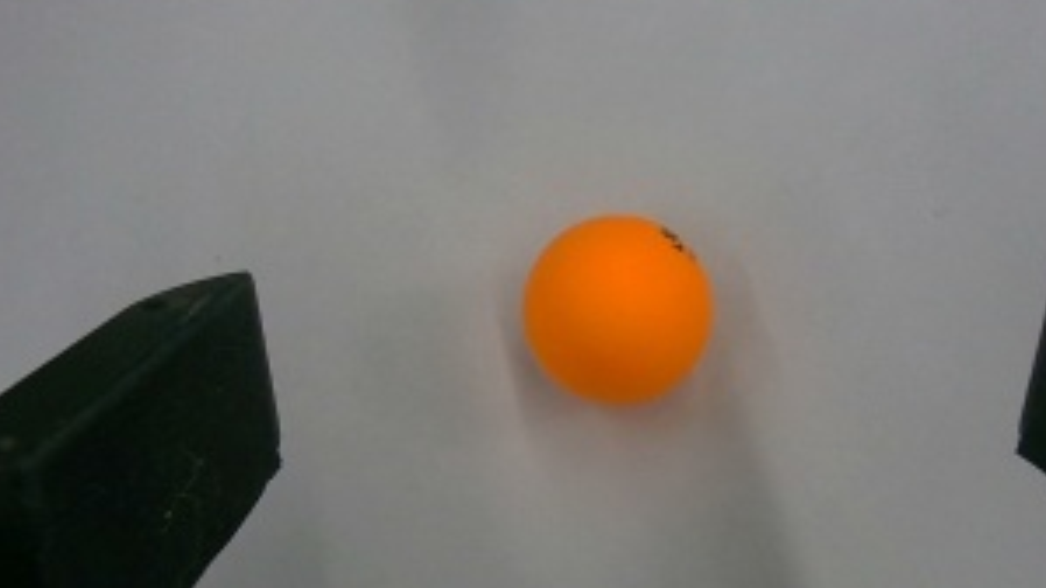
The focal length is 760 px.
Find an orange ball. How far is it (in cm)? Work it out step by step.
Location: (617, 302)
Endpoints: (526, 309), (711, 309)
Apparent size = 711 − 526 = 185 px
Actual size ≈ 3.7 cm
Depth = focal length × actual size ÷ apparent size = 760 × 3.7 ÷ 185 = 15.2 cm
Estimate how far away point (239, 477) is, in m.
0.081
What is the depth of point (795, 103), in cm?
20.4
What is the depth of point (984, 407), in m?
0.174
